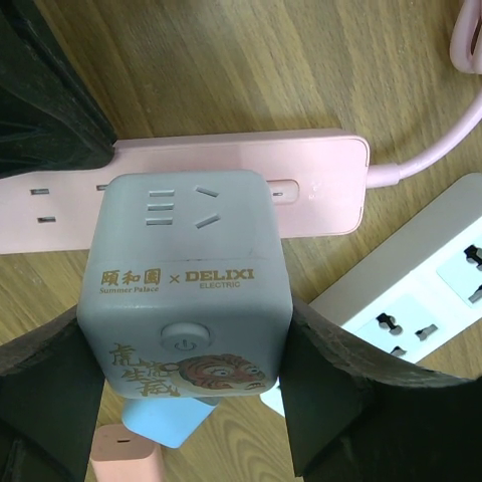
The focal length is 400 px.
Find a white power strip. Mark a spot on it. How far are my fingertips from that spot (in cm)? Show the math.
Where the fingertips would meet: pixel (192, 295), depth ~ 14.9 cm
White power strip: pixel (453, 263), depth ~ 17.7 cm
Ahead = object depth - fingertip depth = 17.7 - 14.9 = 2.8 cm
Right of the fingertips ~ 11.6 cm
Down from the fingertips ~ -1.0 cm
Distance = sqrt(ahead**2 + right**2 + down**2) = sqrt(2.8**2 + 11.6**2 + (-1.0)**2) = 12.0 cm
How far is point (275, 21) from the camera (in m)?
0.16
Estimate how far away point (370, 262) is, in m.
0.20
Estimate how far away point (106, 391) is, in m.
0.25
